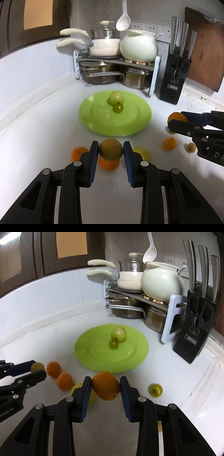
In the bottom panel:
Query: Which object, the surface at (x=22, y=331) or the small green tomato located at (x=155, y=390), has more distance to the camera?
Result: The surface at (x=22, y=331).
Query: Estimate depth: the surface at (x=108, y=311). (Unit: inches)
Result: Around 22 inches.
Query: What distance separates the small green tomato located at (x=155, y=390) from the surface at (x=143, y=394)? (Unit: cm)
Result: Around 3 centimetres.
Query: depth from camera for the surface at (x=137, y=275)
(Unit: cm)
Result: Around 36 centimetres.
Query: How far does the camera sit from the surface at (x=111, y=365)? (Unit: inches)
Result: Around 10 inches.
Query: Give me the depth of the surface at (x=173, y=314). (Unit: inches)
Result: Around 10 inches.
